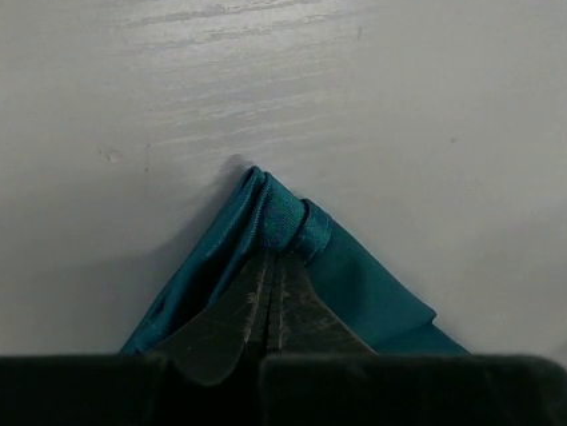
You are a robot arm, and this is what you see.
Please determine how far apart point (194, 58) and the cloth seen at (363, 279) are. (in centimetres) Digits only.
8.7
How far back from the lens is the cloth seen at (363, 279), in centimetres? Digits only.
17.1
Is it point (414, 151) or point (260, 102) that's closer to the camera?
point (260, 102)
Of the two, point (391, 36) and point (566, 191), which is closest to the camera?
point (391, 36)
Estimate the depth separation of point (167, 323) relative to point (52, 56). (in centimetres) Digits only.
2.6
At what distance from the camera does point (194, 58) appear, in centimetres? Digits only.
13.1
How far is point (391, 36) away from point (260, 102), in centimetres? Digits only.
4.6
